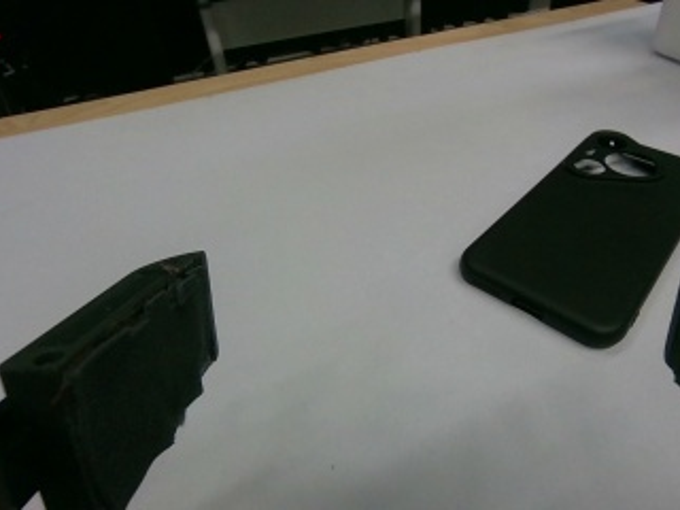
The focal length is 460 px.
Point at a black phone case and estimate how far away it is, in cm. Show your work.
Position in the image: (568, 260)
Opposite edges: (530, 192), (661, 266)
Apparent size = sqrt((661 - 530)^2 + (266 - 192)^2) = 150 px
Physical size: about 7.3 cm
Distance = focal length * physical size / apparent size = 460 * 7.3 / 150 = 22.4 cm
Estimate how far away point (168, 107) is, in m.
0.358
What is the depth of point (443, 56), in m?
0.431
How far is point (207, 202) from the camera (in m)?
0.259
